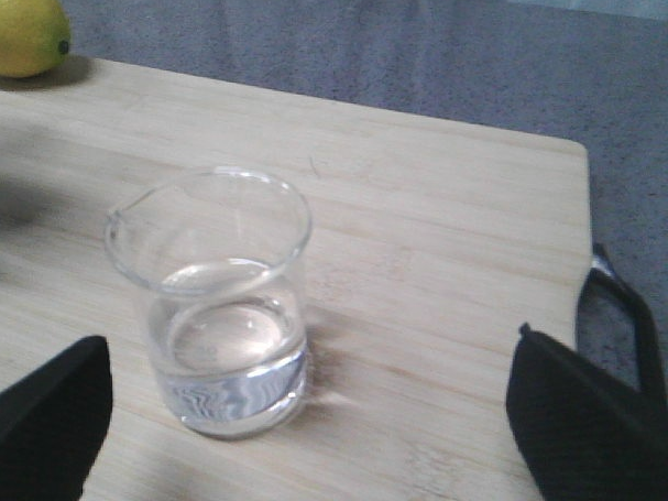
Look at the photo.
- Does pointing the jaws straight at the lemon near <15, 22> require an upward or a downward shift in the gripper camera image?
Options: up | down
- up
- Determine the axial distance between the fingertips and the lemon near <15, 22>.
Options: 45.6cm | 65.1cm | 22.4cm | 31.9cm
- 22.4cm
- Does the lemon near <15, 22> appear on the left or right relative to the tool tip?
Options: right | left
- left
